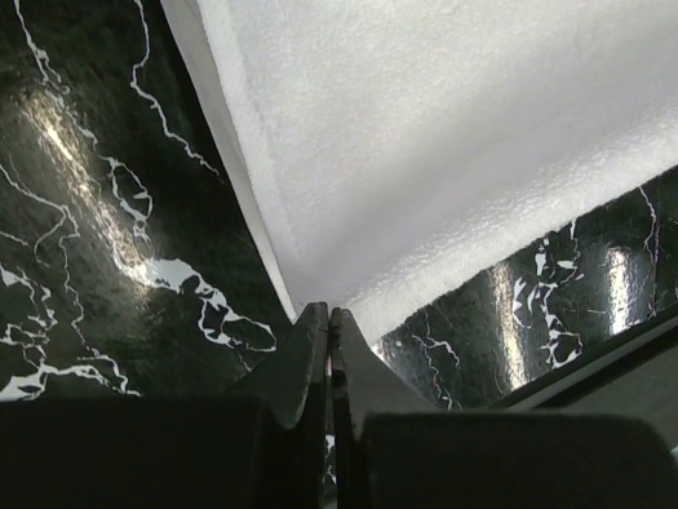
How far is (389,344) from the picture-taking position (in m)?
0.269

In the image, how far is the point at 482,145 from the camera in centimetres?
23.0

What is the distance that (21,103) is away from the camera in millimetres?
169

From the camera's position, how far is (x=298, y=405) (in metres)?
0.075

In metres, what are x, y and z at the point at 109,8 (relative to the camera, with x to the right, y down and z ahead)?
(-0.077, -0.082, 0.166)

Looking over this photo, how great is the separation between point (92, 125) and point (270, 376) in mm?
136

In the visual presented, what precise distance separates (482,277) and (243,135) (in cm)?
15.2

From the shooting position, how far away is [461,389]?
305 mm

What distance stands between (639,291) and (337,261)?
222 mm

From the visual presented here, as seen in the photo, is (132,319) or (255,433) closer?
(255,433)

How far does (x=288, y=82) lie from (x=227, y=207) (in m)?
0.056

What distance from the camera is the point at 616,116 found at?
0.820 ft

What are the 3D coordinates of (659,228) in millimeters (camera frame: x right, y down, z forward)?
(198, -16, 308)

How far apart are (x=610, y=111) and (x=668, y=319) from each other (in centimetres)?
18.4

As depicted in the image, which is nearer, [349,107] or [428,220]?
[349,107]

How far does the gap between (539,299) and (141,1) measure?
251 mm

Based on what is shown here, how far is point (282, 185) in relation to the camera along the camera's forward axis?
0.206 m

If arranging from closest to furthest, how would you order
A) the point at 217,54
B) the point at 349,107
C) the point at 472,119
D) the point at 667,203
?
1. the point at 217,54
2. the point at 349,107
3. the point at 472,119
4. the point at 667,203

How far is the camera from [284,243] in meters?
0.217

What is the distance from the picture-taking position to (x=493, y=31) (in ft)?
0.681

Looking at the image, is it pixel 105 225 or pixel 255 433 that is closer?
pixel 255 433

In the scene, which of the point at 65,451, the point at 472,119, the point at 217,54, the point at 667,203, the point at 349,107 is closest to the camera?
the point at 65,451

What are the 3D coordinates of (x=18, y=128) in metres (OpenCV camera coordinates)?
(-0.110, -0.043, 0.171)
